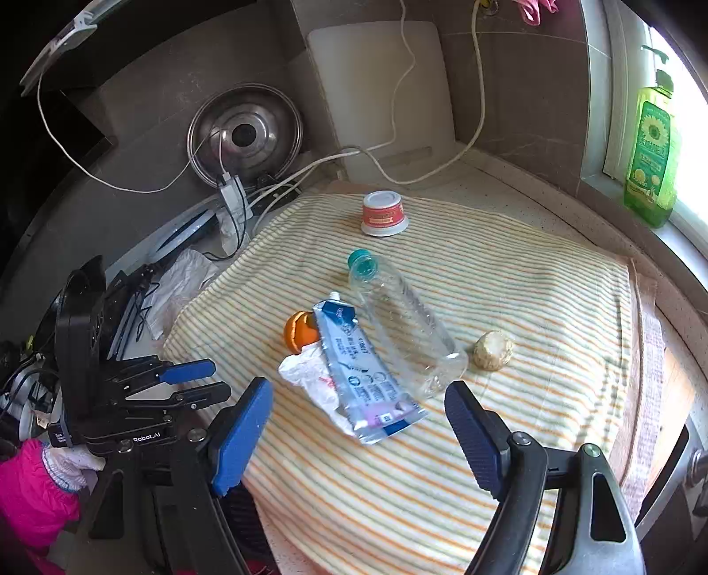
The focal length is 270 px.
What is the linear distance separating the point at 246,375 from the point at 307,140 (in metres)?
0.626

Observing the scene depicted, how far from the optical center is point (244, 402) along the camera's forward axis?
3.65 inches

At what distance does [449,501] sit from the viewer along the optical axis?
153mm

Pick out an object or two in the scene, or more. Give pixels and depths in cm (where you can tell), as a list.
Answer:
- crumpled white wrapper (310,376): 21.6 cm
- green soap bottle (651,151)
- flattened tube (359,372): 23.5 cm

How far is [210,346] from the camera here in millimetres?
309

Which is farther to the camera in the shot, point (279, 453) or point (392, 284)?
point (392, 284)

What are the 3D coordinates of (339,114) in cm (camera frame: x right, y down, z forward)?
(-3.2, -35.7, 41.7)

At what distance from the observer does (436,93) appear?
430 millimetres

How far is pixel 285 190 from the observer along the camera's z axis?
0.571 m

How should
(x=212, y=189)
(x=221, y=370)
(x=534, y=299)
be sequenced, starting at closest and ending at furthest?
(x=534, y=299), (x=221, y=370), (x=212, y=189)

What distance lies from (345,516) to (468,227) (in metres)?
0.379

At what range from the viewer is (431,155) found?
538mm

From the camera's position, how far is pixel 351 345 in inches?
10.19

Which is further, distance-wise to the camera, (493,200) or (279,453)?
(493,200)

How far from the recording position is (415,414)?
0.662 feet

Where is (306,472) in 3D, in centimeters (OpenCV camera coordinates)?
(-4.1, 13.8, 19.3)

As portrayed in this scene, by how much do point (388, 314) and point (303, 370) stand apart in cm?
11.1

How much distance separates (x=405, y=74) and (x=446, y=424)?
0.579 m
